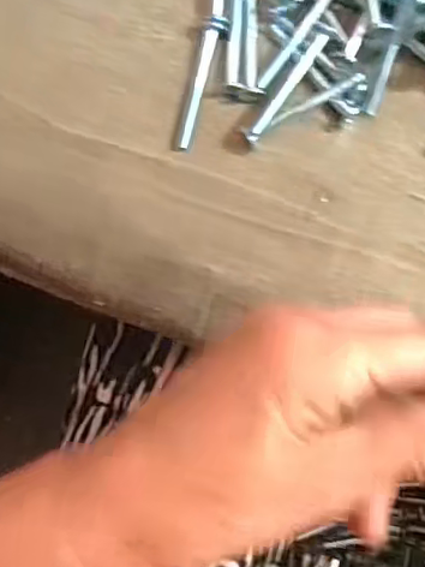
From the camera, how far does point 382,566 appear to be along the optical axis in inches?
18.54

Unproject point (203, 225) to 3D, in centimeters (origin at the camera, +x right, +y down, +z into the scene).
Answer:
(-0.3, -2.5, 30.1)

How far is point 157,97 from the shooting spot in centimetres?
30.9

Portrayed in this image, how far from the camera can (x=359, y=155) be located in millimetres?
295

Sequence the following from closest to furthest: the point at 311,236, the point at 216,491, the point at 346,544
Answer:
the point at 216,491, the point at 311,236, the point at 346,544

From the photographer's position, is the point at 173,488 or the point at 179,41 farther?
the point at 179,41

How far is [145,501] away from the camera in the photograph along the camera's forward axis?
19.7 centimetres

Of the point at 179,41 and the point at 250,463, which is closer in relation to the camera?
the point at 250,463

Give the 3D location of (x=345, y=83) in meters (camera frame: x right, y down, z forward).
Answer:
(0.057, -0.086, 0.293)

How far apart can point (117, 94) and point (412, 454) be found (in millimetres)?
204

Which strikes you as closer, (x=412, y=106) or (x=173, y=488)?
(x=173, y=488)

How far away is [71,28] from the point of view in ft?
1.04

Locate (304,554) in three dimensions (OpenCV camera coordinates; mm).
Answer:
(65, 191, 475)

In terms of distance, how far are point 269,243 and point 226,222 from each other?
0.069 feet

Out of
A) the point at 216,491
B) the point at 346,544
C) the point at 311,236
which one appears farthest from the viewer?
the point at 346,544

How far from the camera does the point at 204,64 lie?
30.5cm

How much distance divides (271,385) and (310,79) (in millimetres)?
153

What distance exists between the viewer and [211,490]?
195mm

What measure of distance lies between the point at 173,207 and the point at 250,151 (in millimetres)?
42

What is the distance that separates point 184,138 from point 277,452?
161 millimetres

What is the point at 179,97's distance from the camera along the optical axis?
30.7 centimetres

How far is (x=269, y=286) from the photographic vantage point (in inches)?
11.55

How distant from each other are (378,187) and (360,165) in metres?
0.01
